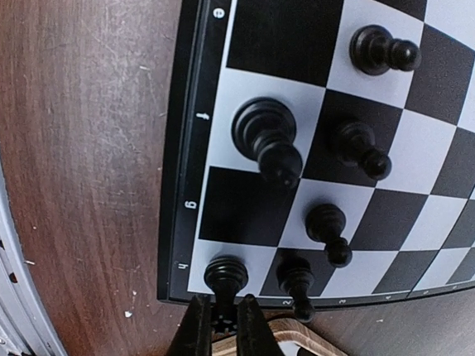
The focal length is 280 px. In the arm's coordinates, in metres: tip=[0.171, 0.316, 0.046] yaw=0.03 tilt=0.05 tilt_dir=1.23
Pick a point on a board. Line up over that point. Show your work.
Board: at (268, 25)
Where the gripper would land: (224, 305)
Offset right in the image ≈ 0.014 m
Offset up in the image ≈ 0.092 m
Image right, in the arm's axes = (cos(yaw), sin(yaw)) = (cos(0.03), sin(0.03)) = (1.000, 0.030)
Image up, in the arm's axes = (-sin(yaw), cos(yaw)) = (-0.030, 1.000)
Move = offset right · image right + offset up · image up = 0.014 · (1.000, 0.030) + 0.092 · (-0.030, 1.000) = (0.011, 0.092) m
Goal = tip + move = (0.171, 0.316) + (0.011, 0.092) = (0.182, 0.408) m
Length of the move = √(0.011² + 0.092²) = 0.093 m
Lined up before moving (within 0.02 m)? 0.093 ≥ 0.02, so no
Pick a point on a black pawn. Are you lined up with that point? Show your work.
Black pawn: at (325, 219)
Where the gripper would land: (224, 305)
Offset right in the image ≈ 0.036 m
Offset up in the image ≈ 0.028 m
Image right, in the arm's axes = (cos(yaw), sin(yaw)) = (cos(0.03), sin(0.03)) = (1.000, 0.030)
Image up, in the arm's axes = (-sin(yaw), cos(yaw)) = (-0.030, 1.000)
Move = offset right · image right + offset up · image up = 0.036 · (1.000, 0.030) + 0.028 · (-0.030, 1.000) = (0.035, 0.029) m
Goal = tip + move = (0.171, 0.316) + (0.035, 0.029) = (0.206, 0.345) m
Length of the move = √(0.035² + 0.029²) = 0.045 m
Lined up (within 0.02 m)? 0.045 ≥ 0.02, so no
